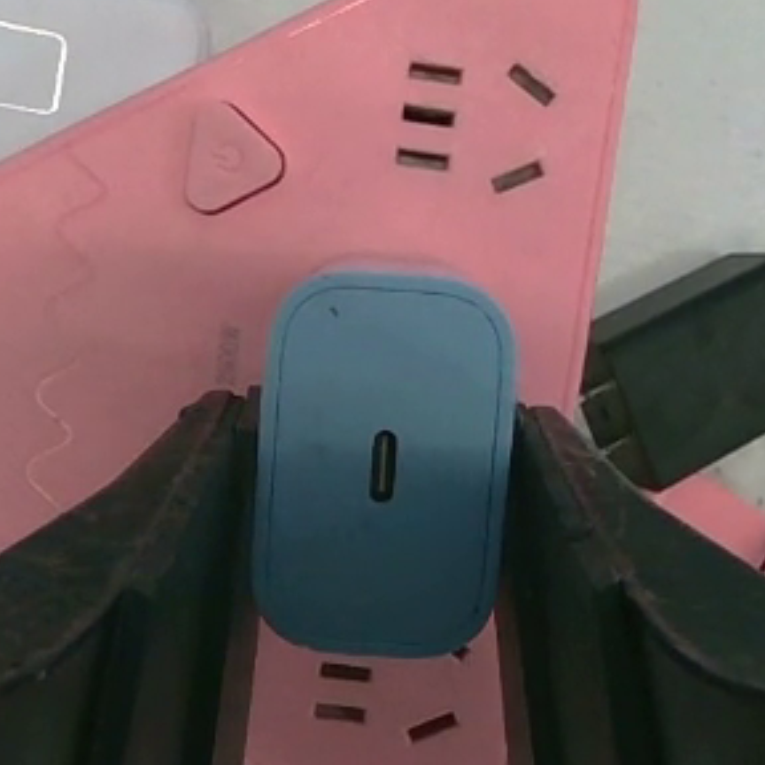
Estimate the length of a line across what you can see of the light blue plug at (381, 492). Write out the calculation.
Actual size ~ 4.2 cm
Edges: (370, 654), (397, 275)
Apparent size = sqrt((397 - 370)**2 + (654 - 275)**2) = 380 px
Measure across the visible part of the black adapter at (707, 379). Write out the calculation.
Actual size ~ 4.1 cm
Edges: (702, 269), (712, 462)
Apparent size = sqrt((712 - 702)**2 + (462 - 269)**2) = 193 px
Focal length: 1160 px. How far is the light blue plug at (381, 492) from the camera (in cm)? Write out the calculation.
Distance from the camera = focal length * actual size / apparent size = 1160 * 4.2 / 380 = 12.8 cm
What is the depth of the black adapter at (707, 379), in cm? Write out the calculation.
Distance from the camera = focal length * actual size / apparent size = 1160 * 4.1 / 193 = 24.6 cm
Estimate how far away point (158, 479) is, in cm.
11.0
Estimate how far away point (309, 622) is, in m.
0.126
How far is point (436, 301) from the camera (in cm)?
12.5
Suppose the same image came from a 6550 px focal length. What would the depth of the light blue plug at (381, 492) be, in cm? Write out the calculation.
Distance from the camera = focal length * actual size / apparent size = 6550 * 4.2 / 380 = 72.4 cm
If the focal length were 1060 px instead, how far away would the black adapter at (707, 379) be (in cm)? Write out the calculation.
Distance from the camera = focal length * actual size / apparent size = 1060 * 4.1 / 193 = 22.5 cm
